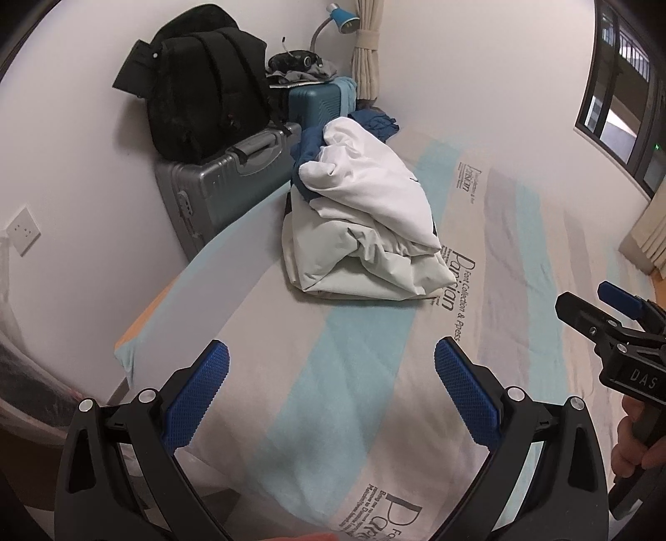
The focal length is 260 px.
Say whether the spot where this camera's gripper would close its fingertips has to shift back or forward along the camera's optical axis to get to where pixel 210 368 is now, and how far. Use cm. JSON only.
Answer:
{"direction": "back", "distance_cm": 4.3}

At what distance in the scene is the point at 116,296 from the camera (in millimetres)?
567

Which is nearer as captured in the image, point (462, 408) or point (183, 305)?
point (462, 408)

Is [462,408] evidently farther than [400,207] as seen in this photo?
No

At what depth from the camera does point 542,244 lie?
63.1 cm

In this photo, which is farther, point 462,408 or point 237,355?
point 237,355

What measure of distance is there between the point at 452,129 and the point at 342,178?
94.2 centimetres

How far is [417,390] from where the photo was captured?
309 millimetres

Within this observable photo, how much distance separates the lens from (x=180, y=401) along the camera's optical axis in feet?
0.21

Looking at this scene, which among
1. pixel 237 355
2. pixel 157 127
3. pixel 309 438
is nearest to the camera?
pixel 309 438

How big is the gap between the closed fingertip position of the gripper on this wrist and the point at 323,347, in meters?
0.22

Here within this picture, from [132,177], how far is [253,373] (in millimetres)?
582

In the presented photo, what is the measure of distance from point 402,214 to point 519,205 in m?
0.78

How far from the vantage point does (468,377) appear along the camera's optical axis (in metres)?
0.08

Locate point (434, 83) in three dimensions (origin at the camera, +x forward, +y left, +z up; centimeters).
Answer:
(77.8, -42.8, 78.3)

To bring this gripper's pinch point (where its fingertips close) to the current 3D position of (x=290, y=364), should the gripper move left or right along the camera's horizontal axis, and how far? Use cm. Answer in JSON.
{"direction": "left", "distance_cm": 5.2}

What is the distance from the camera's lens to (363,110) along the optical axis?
920 millimetres

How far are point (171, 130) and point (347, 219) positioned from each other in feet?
1.44

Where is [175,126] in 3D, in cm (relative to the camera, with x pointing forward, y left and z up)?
(39.7, 31.8, 30.5)

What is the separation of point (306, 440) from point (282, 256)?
0.985 ft

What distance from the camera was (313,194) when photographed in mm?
303

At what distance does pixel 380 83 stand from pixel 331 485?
1.28m

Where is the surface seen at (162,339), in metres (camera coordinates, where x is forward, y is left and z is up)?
(0.319, 0.252, -0.098)

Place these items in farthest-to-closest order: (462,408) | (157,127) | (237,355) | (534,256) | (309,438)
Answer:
(534,256) > (157,127) > (237,355) > (309,438) > (462,408)

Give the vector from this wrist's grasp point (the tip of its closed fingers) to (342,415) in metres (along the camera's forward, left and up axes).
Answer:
(0.150, -0.015, -0.137)

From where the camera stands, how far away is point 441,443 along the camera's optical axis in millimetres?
259

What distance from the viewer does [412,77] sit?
80.4 cm
